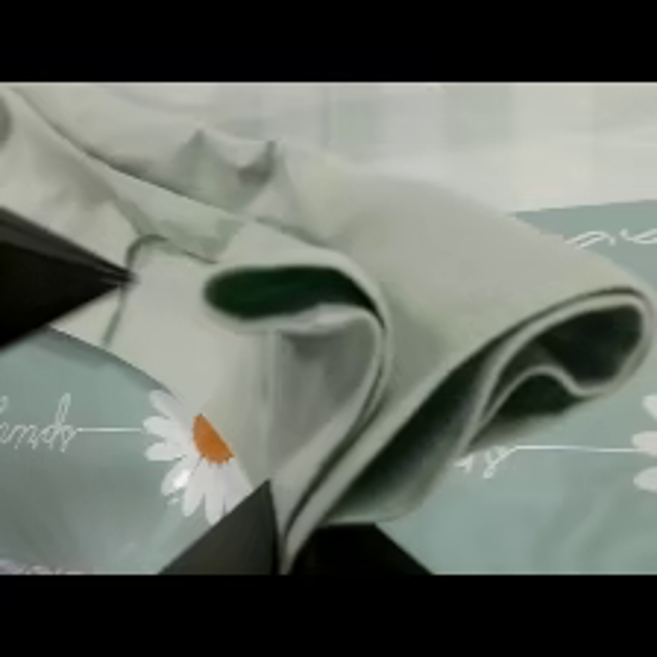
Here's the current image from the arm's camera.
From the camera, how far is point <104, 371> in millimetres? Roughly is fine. Close to 513 millimetres.
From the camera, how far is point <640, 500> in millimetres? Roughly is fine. Close to 365 millimetres.
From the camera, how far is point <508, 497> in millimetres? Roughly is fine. Close to 392 millimetres.
